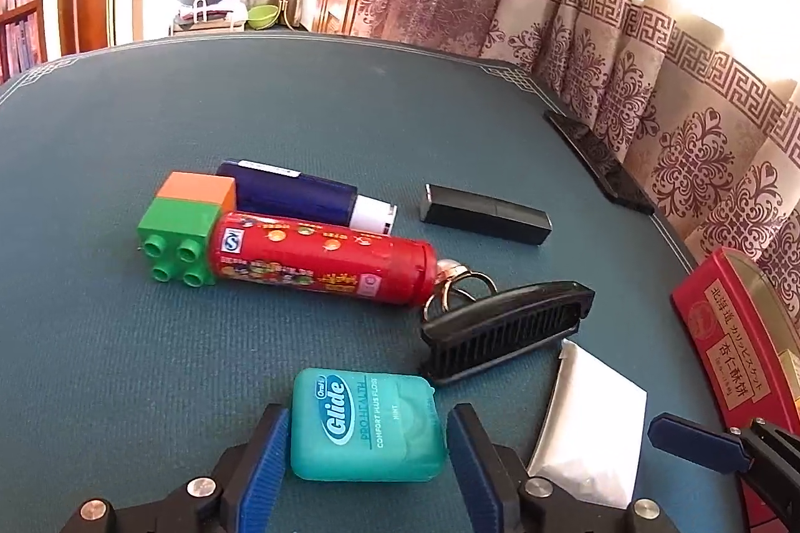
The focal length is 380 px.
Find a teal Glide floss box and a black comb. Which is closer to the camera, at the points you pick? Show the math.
Teal Glide floss box: at (366, 425), depth ≈ 11.6 cm
Black comb: at (503, 330), depth ≈ 14.7 cm
Comparison: 11.6 < 14.7
Closer: teal Glide floss box
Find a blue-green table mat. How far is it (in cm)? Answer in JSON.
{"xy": [60, 398], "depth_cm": 11.4}
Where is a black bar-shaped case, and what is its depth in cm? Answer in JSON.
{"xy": [485, 216], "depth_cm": 20.5}
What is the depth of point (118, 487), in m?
0.103
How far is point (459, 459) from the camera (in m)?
0.103
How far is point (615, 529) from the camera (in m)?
0.063
